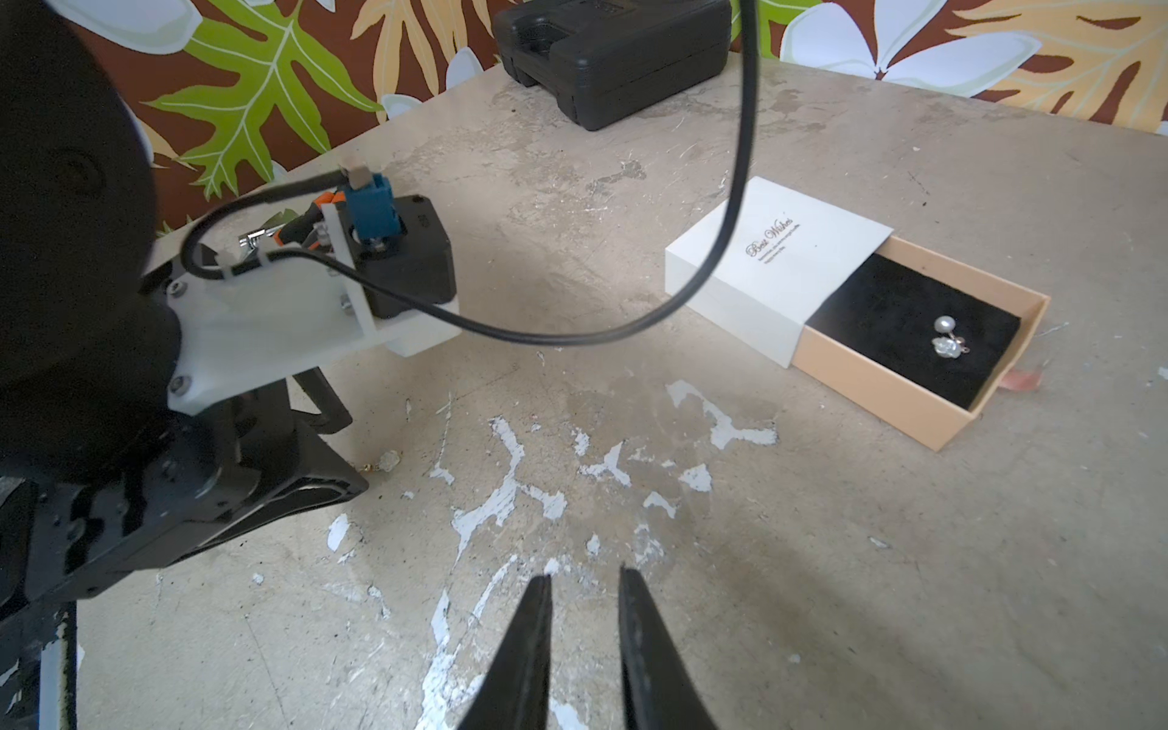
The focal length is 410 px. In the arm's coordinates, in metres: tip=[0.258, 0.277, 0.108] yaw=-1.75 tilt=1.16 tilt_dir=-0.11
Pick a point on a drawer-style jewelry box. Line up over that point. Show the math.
Drawer-style jewelry box: at (778, 266)
Spot straight below the gripper: (617, 655)
Gap right in the image ≈ 0.100 m
Gap up in the image ≈ 0.165 m
Image right, in the arm's axes = (cos(yaw), sin(yaw)) = (cos(-1.75), sin(-1.75)) = (-0.178, -0.984)
Image up, in the arm's axes = (-sin(yaw), cos(yaw)) = (0.984, -0.178)
Move = gap right × image right + gap up × image up = 0.100 × (-0.178, -0.984) + 0.165 × (0.984, -0.178) = (0.145, -0.128) m
New position = tip + move = (0.258, 0.277) + (0.145, -0.128) = (0.403, 0.149) m
Distance to move = √(0.145² + (-0.128)²) = 0.193 m
Lined up before the move (within 0.02 m)? 0.193 ≥ 0.02, so no
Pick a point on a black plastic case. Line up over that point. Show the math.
Black plastic case: at (606, 51)
Spot straight below the gripper: (617, 655)
Gap right in the image ≈ 0.015 m, ignoring height (the point only appears left of the landing spot because of the viewpoint)
Gap up in the image ≈ 0.432 m
Image right, in the arm's axes = (cos(yaw), sin(yaw)) = (cos(-1.75), sin(-1.75)) = (-0.178, -0.984)
Image up, in the arm's axes = (-sin(yaw), cos(yaw)) = (0.984, -0.178)
Move = gap right × image right + gap up × image up = 0.015 × (-0.178, -0.984) + 0.432 × (0.984, -0.178) = (0.422, -0.092) m
New position = tip + move = (0.258, 0.277) + (0.422, -0.092) = (0.680, 0.185) m
Distance to move = √(0.422² + (-0.092)²) = 0.432 m
Lined up before the move (within 0.02 m)? 0.432 ≥ 0.02, so no
